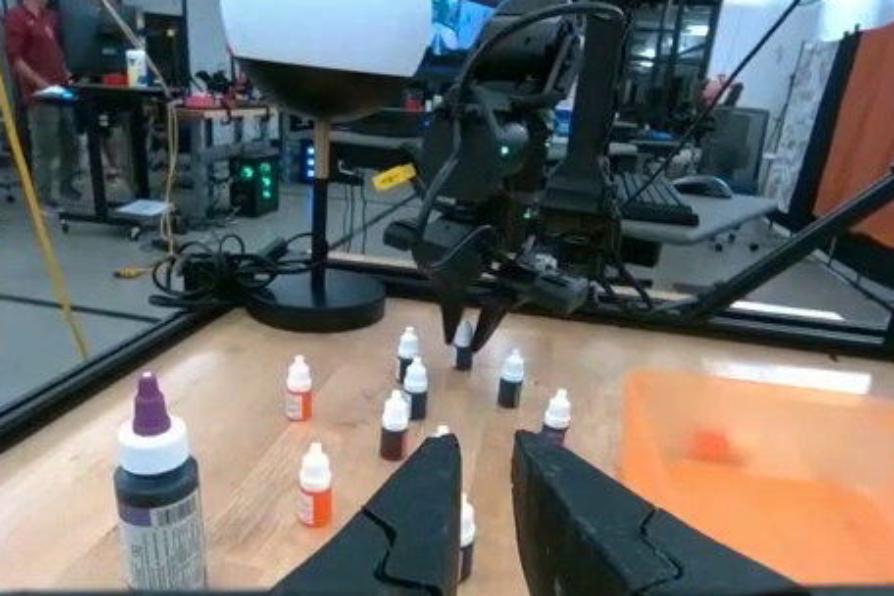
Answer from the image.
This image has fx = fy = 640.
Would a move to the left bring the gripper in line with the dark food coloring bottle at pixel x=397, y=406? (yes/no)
yes
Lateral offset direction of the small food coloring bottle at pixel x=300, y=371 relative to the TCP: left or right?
left
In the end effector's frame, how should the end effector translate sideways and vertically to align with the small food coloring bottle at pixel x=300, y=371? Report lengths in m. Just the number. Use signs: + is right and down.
-0.100, 0.128
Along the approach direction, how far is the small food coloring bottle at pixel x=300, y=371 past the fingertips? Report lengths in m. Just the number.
0.336
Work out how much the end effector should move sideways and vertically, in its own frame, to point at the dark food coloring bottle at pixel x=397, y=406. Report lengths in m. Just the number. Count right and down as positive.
-0.027, 0.132
